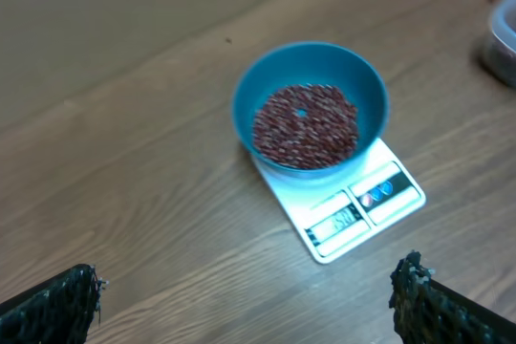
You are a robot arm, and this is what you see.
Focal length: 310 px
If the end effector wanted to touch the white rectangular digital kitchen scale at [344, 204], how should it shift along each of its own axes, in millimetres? Go 115 millimetres to the right, 126 millimetres down and 247 millimetres forward.
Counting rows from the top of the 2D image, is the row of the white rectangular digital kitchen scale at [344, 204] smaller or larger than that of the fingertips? The row number is smaller for the white rectangular digital kitchen scale at [344, 204].
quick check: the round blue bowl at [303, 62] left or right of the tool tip Looks like right.
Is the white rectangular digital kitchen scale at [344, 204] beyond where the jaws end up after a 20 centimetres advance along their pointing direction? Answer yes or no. Yes.
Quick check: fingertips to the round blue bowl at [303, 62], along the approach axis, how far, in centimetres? Estimated 34.0 centimetres.
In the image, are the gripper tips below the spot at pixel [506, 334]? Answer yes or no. No.
